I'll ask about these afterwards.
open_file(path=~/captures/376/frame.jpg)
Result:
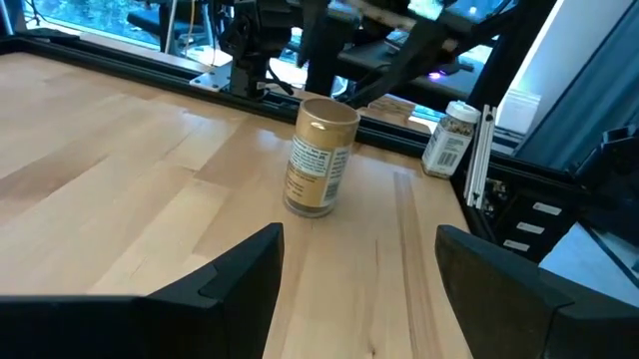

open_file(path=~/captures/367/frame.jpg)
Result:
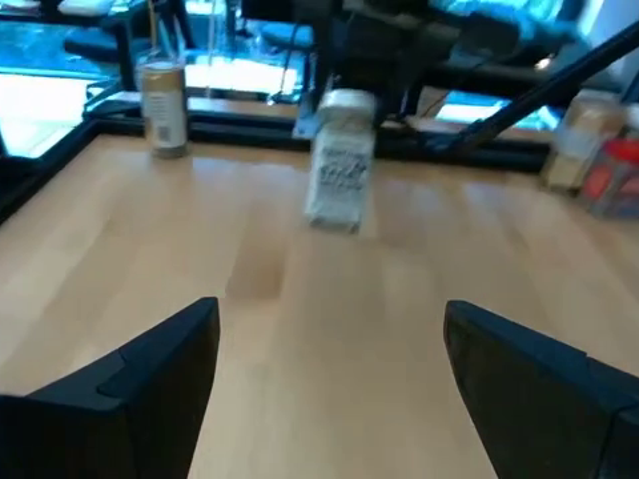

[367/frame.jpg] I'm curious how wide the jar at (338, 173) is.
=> roughly 43 mm
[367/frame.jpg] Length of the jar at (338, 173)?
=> roughly 100 mm
